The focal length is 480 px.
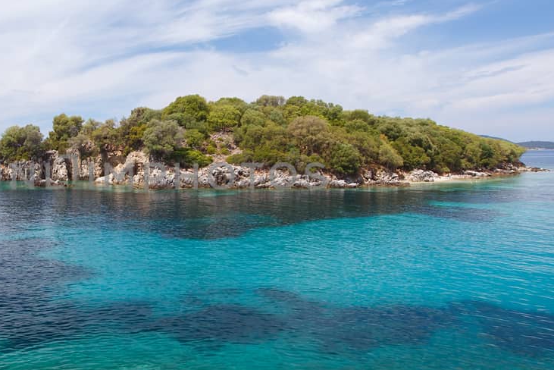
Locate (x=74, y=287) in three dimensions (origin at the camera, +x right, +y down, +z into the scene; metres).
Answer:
(-14.30, 7.45, 31.14)

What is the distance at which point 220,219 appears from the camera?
2471 inches

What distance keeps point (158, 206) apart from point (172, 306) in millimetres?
46000

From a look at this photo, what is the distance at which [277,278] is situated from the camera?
120ft

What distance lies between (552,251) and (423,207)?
30.4m

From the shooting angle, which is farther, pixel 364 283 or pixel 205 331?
pixel 364 283

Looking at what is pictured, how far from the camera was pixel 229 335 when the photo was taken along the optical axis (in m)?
25.3

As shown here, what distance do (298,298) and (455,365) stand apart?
33.8ft

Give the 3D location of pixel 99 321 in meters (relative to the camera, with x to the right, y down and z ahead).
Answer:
(-10.21, 7.94, 25.65)

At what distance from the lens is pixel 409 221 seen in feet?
216

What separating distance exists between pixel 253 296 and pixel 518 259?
82.6 feet

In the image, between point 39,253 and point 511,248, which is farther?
point 511,248

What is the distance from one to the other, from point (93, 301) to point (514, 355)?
22.2m

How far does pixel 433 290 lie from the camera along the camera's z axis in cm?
3610

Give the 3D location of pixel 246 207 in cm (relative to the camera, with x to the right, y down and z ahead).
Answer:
(-555, 373, 7454)

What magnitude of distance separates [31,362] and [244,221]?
42.2m

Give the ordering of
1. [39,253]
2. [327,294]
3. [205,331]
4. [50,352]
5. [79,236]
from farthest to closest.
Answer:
[79,236], [39,253], [327,294], [205,331], [50,352]

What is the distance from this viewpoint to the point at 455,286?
37168mm

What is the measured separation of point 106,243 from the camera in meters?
45.6

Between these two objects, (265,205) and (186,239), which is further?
(265,205)

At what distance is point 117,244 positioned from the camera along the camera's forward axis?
150 feet

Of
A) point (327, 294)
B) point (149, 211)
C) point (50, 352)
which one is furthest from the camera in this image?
point (149, 211)

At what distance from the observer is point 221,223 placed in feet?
197
